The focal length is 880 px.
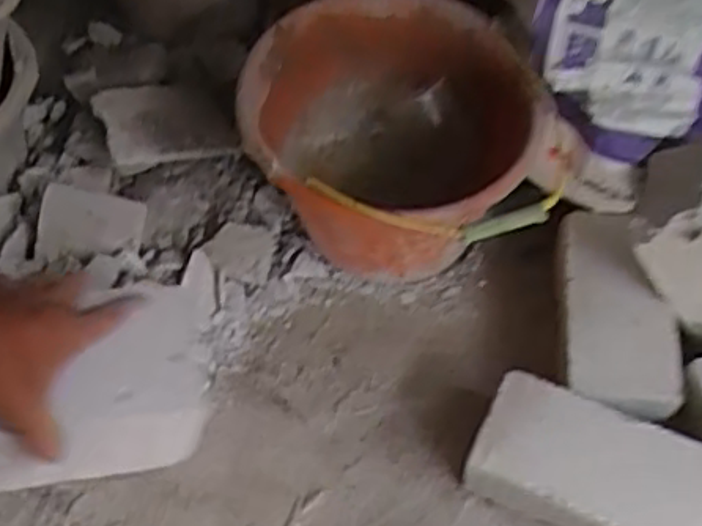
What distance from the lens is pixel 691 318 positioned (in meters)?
0.81

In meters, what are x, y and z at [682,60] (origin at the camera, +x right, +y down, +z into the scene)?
(0.295, -0.180, 0.779)

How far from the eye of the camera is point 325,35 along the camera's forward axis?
0.97 m

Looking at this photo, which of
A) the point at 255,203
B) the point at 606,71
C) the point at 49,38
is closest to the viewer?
the point at 606,71

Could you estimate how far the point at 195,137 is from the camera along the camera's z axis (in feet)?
3.11

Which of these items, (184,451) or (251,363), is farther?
(251,363)

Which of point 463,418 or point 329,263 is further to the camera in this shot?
point 329,263

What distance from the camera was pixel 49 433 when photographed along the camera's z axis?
1.940 feet

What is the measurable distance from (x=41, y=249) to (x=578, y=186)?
1.768 feet

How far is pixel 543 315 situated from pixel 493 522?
0.656 feet

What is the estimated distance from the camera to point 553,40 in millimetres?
774

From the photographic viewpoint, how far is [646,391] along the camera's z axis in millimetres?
783

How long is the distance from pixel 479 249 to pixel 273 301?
0.22 metres

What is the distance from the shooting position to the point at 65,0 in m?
1.10

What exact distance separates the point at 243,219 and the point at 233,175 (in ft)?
0.17

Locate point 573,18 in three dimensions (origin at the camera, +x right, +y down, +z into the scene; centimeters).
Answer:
(19.5, -21.4, 76.6)

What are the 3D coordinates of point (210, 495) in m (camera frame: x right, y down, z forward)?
(-0.133, 0.219, 0.836)

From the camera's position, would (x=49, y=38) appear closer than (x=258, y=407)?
No

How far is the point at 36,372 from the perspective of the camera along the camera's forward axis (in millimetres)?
570

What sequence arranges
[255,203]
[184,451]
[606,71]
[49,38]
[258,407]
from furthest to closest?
[49,38]
[255,203]
[258,407]
[606,71]
[184,451]

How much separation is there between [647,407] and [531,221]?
0.20m

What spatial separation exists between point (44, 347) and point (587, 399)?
45.7cm

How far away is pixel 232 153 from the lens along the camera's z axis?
95.9cm
